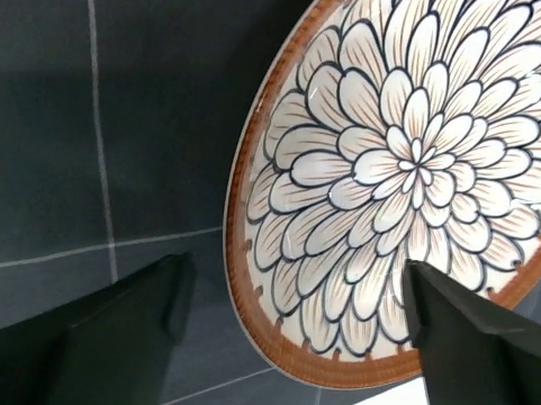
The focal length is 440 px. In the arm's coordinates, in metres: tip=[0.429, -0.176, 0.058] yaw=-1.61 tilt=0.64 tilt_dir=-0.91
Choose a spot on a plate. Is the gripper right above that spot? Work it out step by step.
Plate: at (436, 118)
Spot straight below the gripper: (267, 238)
Offset right in the picture: about 0.087 m
Offset up in the picture: about 0.033 m
Picture right, in the arm's axes = (cos(yaw), sin(yaw)) = (cos(-1.61), sin(-1.61)) = (-0.039, -0.999)
Picture up, in the arm's axes = (-sin(yaw), cos(yaw)) = (0.999, -0.039)
Move = offset right * picture right + offset up * picture up = 0.087 * (-0.039, -0.999) + 0.033 * (0.999, -0.039) = (0.030, -0.088) m
Goal = tip + move = (0.429, -0.176) + (0.030, -0.088) = (0.459, -0.264) m
Length of the move = sqrt(0.030^2 + (-0.088)^2) = 0.093 m
Lined up (within 0.02 m)? 0.093 >= 0.02, so no
